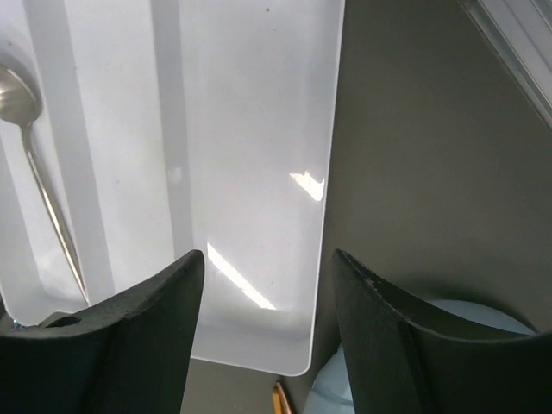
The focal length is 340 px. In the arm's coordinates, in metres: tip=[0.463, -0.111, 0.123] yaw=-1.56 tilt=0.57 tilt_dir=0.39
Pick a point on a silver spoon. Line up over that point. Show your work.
Silver spoon: pixel (20, 107)
Going straight down, the gripper lands at: (301, 193)
Error right in the picture ≈ -0.204 m
Error up in the picture ≈ 0.056 m
Picture right, in the arm's axes = (cos(yaw), sin(yaw)) = (cos(-1.56), sin(-1.56)) = (0.011, -1.000)
Picture up, in the arm's axes = (-sin(yaw), cos(yaw)) = (1.000, 0.011)
Move = error right × picture right + error up × picture up = -0.204 × (0.011, -1.000) + 0.056 × (1.000, 0.011) = (0.054, 0.205) m
New position = tip + move = (0.463, -0.111) + (0.054, 0.205) = (0.517, 0.094) m
Length of the move = √(0.054² + 0.205²) = 0.212 m
Lined up to begin with (within 0.02 m)? 0.212 ≥ 0.02, so no
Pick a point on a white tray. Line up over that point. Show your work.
White tray: pixel (183, 129)
Going straight down, the gripper lands at: (301, 193)
Error right in the picture ≈ -0.085 m
Error up in the picture ≈ 0.042 m
Picture right, in the arm's axes = (cos(yaw), sin(yaw)) = (cos(-1.56), sin(-1.56)) = (0.011, -1.000)
Picture up, in the arm's axes = (-sin(yaw), cos(yaw)) = (1.000, 0.011)
Move = error right × picture right + error up × picture up = -0.085 × (0.011, -1.000) + 0.042 × (1.000, 0.011) = (0.041, 0.085) m
New position = tip + move = (0.463, -0.111) + (0.041, 0.085) = (0.504, -0.026) m
Length of the move = √(0.041² + 0.085²) = 0.094 m
Lined up to begin with (within 0.02 m)? 0.094 ≥ 0.02, so no
